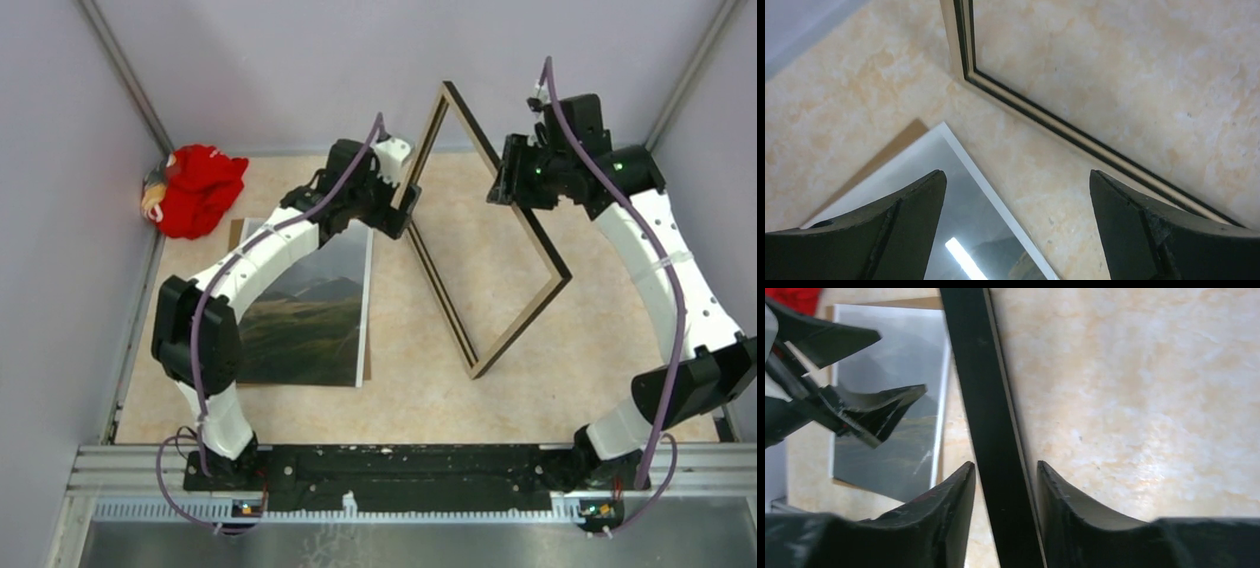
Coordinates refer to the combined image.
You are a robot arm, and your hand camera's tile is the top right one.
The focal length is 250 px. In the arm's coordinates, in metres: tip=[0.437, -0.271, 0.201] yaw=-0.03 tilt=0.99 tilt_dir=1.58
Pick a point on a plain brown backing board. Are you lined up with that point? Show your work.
Plain brown backing board: pixel (890, 149)
Where the gripper would land if it went straight down: (1024, 172)
Offset right in the image ≈ -0.176 m
Offset up in the image ≈ 0.029 m
Image right, in the arm's axes = (cos(yaw), sin(yaw)) = (cos(-0.03), sin(-0.03)) = (1.000, -0.030)
Image up, in the arm's axes = (-sin(yaw), cos(yaw)) = (0.030, 1.000)
Move = offset right × image right + offset up × image up = -0.176 × (1.000, -0.030) + 0.029 × (0.030, 1.000) = (-0.175, 0.034) m
New position = tip + move = (0.437, -0.271) + (-0.175, 0.034) = (0.262, -0.237) m
Length of the move = √((-0.175)² + 0.034²) = 0.178 m
Lined up (within 0.02 m)? 0.178 ≥ 0.02, so no
